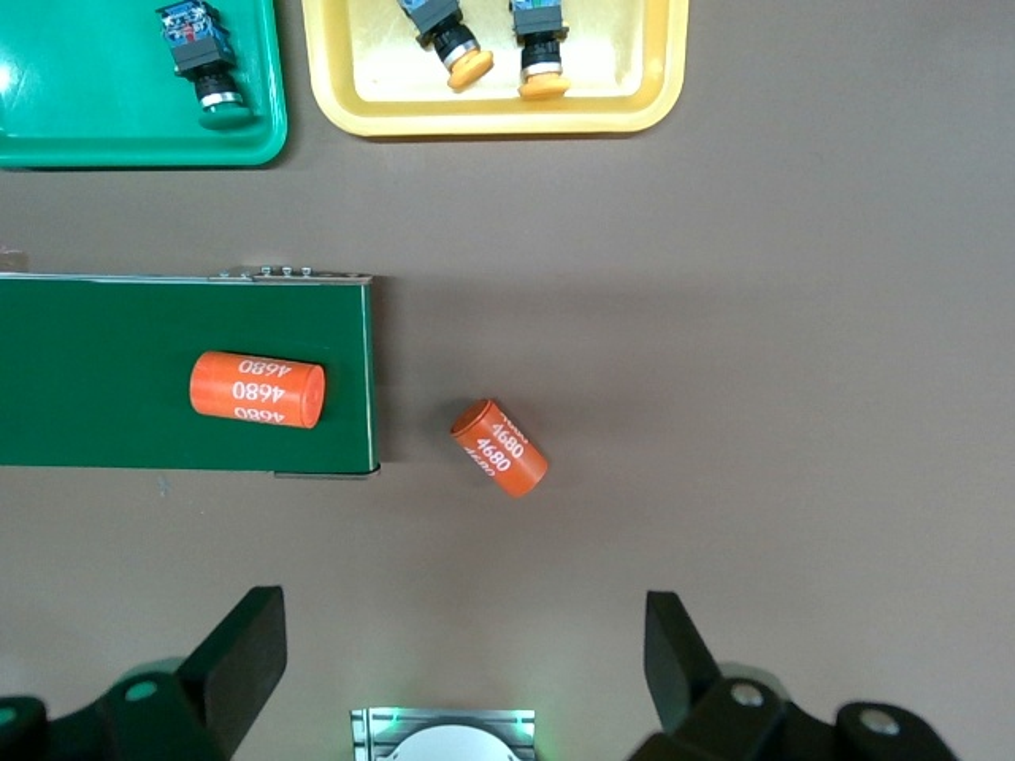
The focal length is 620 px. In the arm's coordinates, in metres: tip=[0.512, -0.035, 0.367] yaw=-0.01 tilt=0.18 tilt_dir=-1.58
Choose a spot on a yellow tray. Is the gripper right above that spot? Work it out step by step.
Yellow tray: at (378, 86)
Where the gripper would land: (493, 327)
Error right in the image: about -0.084 m
Error up in the image: about 0.186 m
Image right, in the arm's axes = (cos(yaw), sin(yaw)) = (cos(-0.01), sin(-0.01)) = (1.000, -0.010)
Image up, in the arm's axes = (-sin(yaw), cos(yaw)) = (0.010, 1.000)
Move = error right * image right + error up * image up = -0.084 * (1.000, -0.010) + 0.186 * (0.010, 1.000) = (-0.082, 0.187) m
Goal = tip + move = (0.512, -0.035) + (-0.082, 0.187) = (0.430, 0.152) m
Length of the move = sqrt((-0.082)^2 + 0.187^2) = 0.204 m
Lined up (within 0.02 m)? 0.204 >= 0.02, so no
